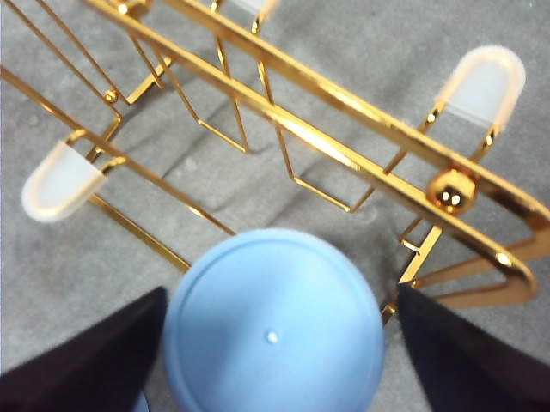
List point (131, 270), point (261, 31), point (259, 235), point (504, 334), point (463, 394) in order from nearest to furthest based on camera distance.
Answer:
point (463, 394)
point (259, 235)
point (504, 334)
point (131, 270)
point (261, 31)

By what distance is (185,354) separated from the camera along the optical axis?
3.82 inches

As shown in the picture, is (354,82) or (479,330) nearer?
(479,330)

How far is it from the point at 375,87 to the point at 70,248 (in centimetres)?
23.8

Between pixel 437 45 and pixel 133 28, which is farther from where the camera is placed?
pixel 437 45

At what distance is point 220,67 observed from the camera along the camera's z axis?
288mm

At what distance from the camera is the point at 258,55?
0.342ft

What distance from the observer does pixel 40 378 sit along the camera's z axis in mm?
73

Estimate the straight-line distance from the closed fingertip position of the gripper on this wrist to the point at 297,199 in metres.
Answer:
0.138

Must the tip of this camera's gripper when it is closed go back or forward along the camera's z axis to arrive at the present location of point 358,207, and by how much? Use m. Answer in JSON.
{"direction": "forward", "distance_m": 0.128}

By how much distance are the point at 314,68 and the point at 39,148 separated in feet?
0.690

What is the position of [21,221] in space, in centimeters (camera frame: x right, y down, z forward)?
(-18.4, 1.2, 27.4)

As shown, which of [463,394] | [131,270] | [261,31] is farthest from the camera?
[261,31]

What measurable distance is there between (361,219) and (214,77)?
179mm

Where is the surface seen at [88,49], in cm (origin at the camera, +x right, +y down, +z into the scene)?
(-15.2, -12.2, 30.5)

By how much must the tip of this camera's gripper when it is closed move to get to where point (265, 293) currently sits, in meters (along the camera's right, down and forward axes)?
(-0.005, -0.007, -0.023)

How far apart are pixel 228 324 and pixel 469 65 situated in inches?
3.87

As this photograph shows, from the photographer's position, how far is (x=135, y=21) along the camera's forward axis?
95 mm

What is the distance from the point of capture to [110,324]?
96 mm

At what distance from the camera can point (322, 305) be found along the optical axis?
0.321 ft

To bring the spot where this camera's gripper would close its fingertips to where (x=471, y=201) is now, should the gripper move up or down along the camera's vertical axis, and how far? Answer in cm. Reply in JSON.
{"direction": "up", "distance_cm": 3.0}

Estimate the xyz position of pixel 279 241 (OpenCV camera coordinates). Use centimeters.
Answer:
(-0.1, 1.0, 10.5)

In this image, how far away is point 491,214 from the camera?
9.52 inches

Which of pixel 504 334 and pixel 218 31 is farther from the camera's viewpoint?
pixel 504 334

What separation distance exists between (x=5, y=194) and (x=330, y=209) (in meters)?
0.233

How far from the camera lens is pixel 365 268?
24.1 centimetres
